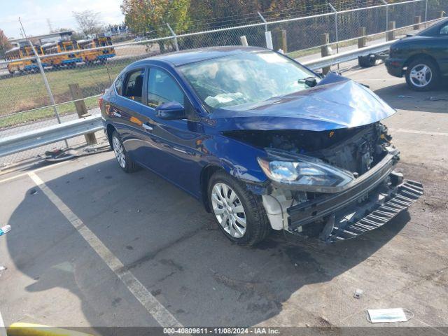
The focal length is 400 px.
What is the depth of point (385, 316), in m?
2.848
